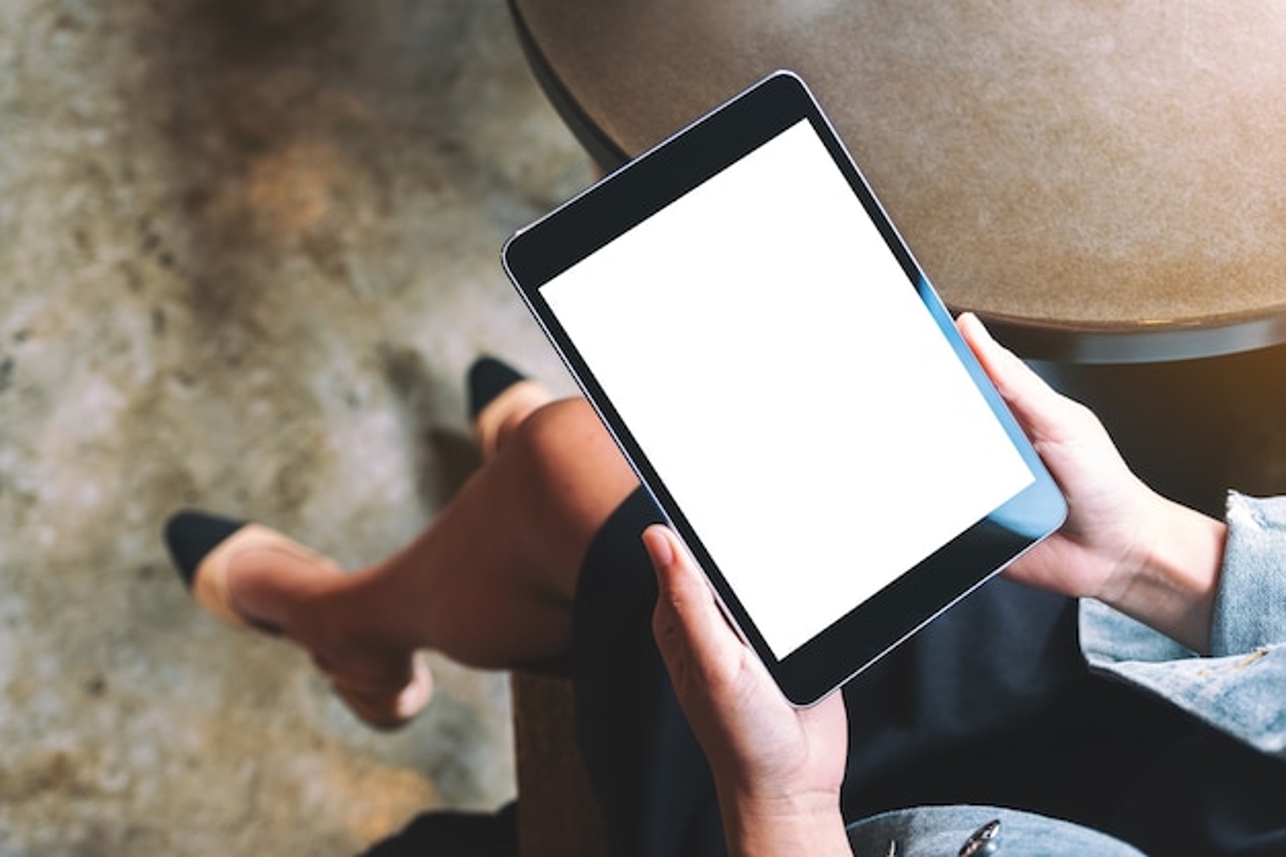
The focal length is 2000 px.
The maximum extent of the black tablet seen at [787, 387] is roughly 8.3 in.
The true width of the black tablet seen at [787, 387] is 5.3 in.
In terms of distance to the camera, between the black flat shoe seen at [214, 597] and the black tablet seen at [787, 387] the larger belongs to the black flat shoe.
